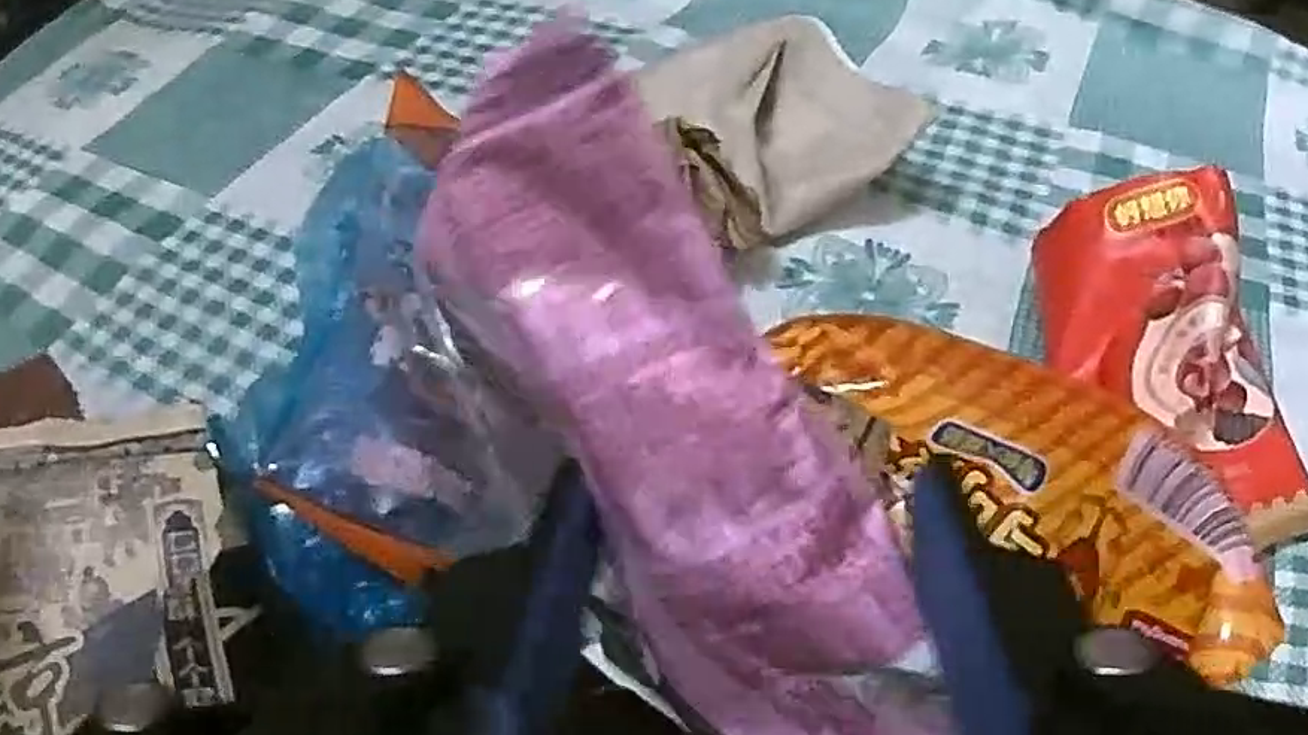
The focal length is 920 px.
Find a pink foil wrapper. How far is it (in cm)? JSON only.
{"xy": [759, 561], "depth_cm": 10.1}
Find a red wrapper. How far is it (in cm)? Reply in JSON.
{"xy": [1140, 264], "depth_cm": 20.8}
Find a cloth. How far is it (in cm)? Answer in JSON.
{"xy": [105, 204], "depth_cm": 24.8}
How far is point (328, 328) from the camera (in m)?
0.175
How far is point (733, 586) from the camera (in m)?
0.101
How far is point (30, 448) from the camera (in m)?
0.137
